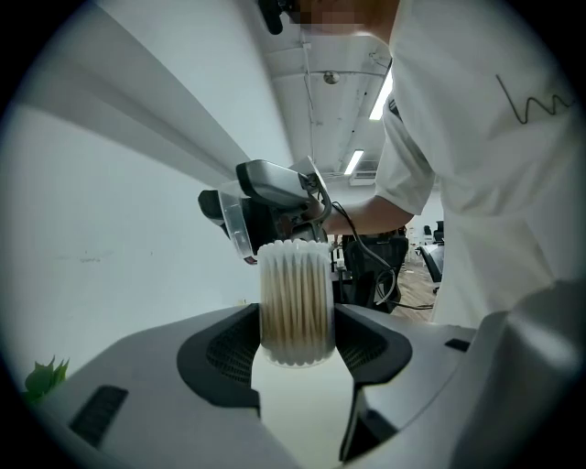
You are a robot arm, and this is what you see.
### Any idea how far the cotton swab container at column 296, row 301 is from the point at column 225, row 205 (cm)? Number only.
8.5

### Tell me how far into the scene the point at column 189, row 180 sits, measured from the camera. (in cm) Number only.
44.7

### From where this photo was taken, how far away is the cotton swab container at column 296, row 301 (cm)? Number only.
9.4

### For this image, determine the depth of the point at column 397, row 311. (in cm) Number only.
146.8

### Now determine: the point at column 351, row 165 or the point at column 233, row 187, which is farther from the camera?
point at column 351, row 165

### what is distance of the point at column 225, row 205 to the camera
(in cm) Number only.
9.1

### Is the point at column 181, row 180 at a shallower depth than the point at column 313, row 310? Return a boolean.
False

